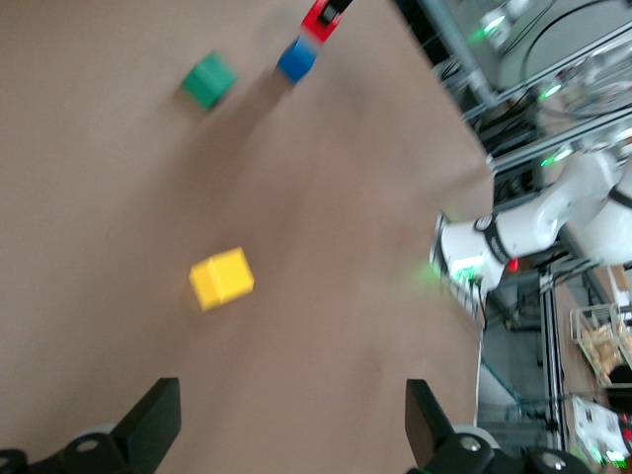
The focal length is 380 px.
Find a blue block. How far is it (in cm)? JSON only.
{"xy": [297, 59], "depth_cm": 71.3}
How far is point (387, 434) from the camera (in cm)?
63.9
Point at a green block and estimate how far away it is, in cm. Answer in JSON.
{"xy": [211, 78], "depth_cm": 55.3}
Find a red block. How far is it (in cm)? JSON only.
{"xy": [314, 20], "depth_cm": 59.9}
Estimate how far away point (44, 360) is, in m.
0.353
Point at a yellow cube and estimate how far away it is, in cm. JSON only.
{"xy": [220, 278], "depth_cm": 46.6}
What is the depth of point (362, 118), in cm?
92.7
